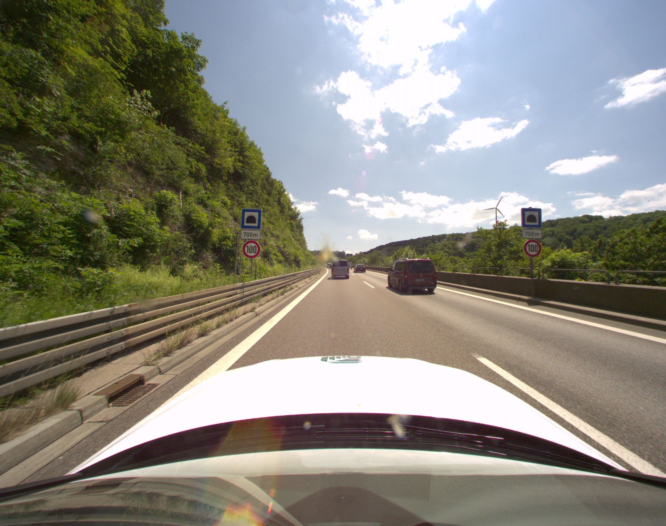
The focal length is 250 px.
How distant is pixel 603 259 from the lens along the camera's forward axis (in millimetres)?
12713

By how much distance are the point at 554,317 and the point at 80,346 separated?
9.79 metres

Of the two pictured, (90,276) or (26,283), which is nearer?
(26,283)

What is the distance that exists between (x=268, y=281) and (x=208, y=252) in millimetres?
4272

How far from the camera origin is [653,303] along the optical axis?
6057 millimetres

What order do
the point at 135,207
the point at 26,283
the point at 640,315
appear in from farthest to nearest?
the point at 135,207 > the point at 640,315 > the point at 26,283

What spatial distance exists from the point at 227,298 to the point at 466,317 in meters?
6.76

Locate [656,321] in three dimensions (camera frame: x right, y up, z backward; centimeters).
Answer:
(714, -132, -558)

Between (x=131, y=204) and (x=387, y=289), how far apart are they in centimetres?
1219

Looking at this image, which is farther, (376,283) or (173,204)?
(376,283)

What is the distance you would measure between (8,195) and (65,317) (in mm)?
4937

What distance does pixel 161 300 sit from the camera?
175 inches

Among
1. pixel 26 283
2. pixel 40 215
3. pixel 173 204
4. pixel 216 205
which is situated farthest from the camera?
pixel 216 205

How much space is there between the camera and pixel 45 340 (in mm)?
2689

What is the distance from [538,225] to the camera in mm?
10464

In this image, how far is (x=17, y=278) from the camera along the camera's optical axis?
183 inches

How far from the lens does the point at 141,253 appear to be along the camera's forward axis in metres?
8.31

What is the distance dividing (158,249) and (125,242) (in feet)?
5.08

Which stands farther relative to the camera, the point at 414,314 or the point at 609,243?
the point at 609,243

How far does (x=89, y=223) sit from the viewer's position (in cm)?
673

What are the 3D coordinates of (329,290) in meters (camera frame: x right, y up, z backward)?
(-0.46, -1.66, -14.30)

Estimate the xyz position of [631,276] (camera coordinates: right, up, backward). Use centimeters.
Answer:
(1231, -63, -1043)

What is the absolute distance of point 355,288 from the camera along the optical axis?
15.7 metres
